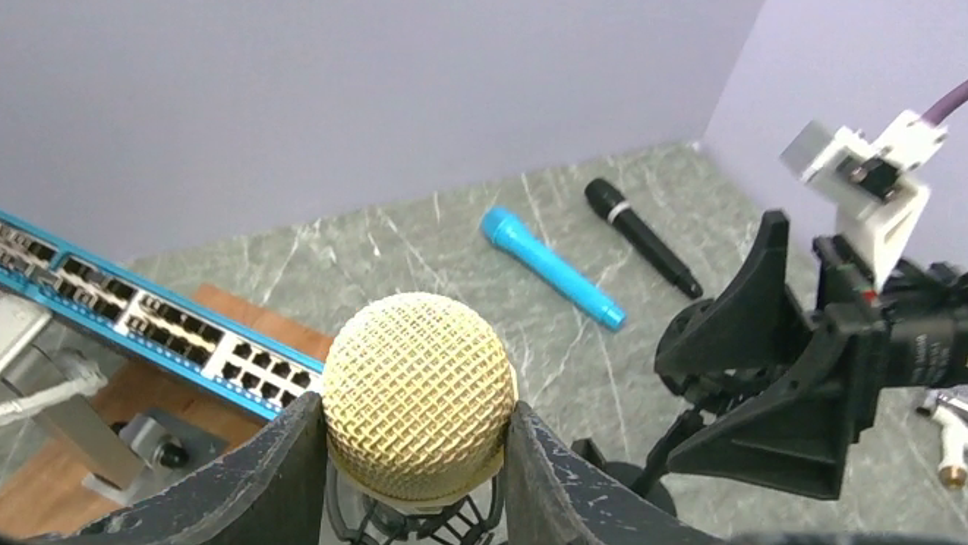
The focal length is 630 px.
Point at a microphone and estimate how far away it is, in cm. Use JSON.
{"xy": [503, 227], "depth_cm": 84.9}
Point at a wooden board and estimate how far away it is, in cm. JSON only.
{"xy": [41, 503], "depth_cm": 58.9}
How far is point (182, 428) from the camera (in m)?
0.648
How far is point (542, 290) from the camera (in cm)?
83.9
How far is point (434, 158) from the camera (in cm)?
89.4
